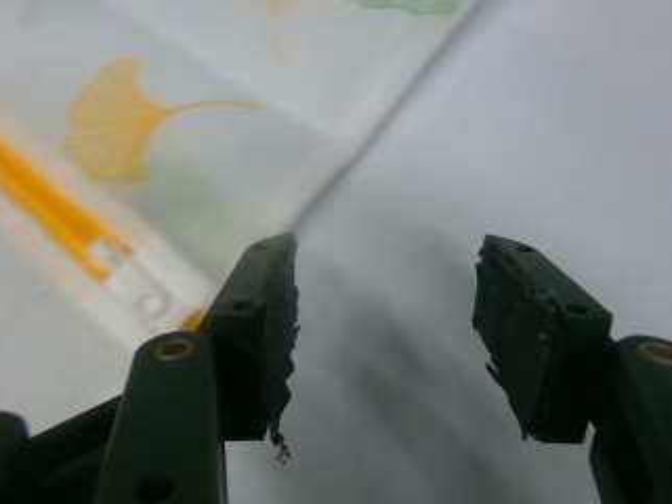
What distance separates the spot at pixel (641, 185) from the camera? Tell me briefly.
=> Roughly 0.152 m.
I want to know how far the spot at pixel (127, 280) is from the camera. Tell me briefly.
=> Depth: 0.138 m.
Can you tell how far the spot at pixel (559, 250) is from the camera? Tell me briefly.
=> That's 0.143 m.
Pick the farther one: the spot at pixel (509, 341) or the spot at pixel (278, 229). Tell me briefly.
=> The spot at pixel (278, 229) is deeper.
